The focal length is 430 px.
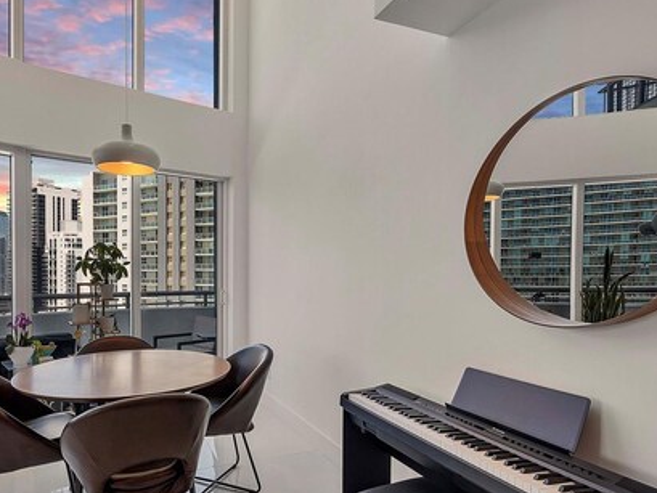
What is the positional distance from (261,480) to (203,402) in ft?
4.34

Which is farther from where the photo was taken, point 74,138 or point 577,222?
point 74,138

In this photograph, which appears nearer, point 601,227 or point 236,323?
point 601,227

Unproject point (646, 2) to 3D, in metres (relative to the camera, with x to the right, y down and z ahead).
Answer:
(1.02, -0.79, 1.70)

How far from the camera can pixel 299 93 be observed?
3.93m

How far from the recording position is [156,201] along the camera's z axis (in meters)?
4.41

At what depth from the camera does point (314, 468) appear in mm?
2934

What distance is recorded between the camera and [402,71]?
108 inches

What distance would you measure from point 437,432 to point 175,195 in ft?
12.4

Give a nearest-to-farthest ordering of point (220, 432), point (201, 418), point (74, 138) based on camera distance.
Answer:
point (201, 418) < point (220, 432) < point (74, 138)

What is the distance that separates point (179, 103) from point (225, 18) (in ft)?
4.27

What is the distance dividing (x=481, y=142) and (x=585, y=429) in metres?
1.29

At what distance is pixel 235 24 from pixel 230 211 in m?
2.09

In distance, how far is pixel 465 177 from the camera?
90.4 inches

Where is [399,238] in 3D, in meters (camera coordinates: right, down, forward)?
(0.39, -0.04, 2.68)

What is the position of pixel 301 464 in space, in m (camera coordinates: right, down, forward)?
(-0.21, 1.57, 2.97)

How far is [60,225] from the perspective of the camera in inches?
145

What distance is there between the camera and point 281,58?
168 inches

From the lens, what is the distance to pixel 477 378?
206cm

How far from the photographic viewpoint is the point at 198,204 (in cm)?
476

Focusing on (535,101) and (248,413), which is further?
(248,413)

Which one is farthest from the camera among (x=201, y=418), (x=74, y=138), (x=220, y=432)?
(x=74, y=138)

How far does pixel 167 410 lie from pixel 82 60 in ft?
12.1
